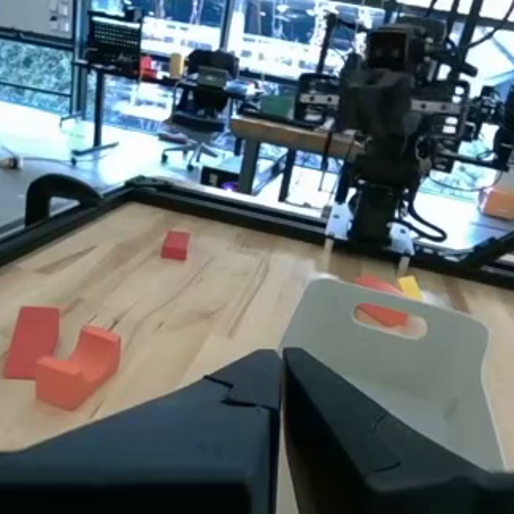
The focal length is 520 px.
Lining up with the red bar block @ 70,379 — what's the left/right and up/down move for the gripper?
The planar move that aligns the end effector with the red bar block @ 70,379 is 117 millimetres to the left and 120 millimetres down.
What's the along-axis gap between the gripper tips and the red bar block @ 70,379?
Measured along the approach axis, the fingertips are short of the red bar block @ 70,379 by 198 millimetres.
